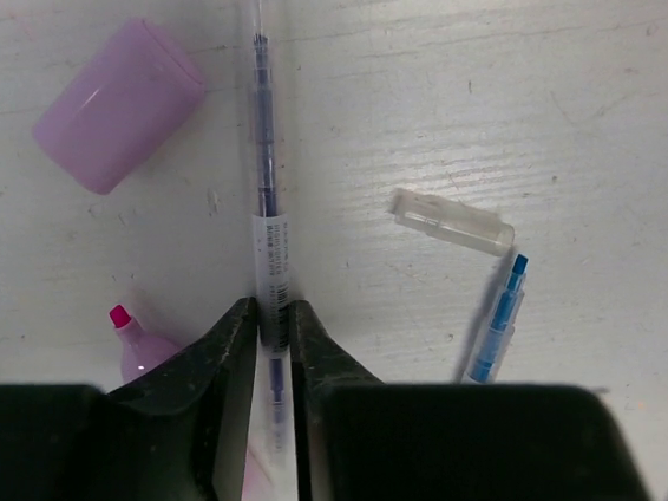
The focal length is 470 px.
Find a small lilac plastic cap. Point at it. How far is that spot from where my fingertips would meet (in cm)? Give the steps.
Where the fingertips would meet: pixel (273, 309), depth ≈ 14.9 cm
Small lilac plastic cap: pixel (139, 86), depth ≈ 10.6 cm
Forward = object depth - fingertip depth = 10.6 - 14.9 = -4.3 cm
Right of the fingertips ≈ -2.9 cm
Down from the fingertips ≈ -5.6 cm
Distance = √(forward² + right² + down²) = √((-4.3)² + (-2.9)² + (-5.6)²) = 7.6 cm
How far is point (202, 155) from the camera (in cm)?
12.9
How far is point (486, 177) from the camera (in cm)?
13.1
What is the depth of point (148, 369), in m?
0.148
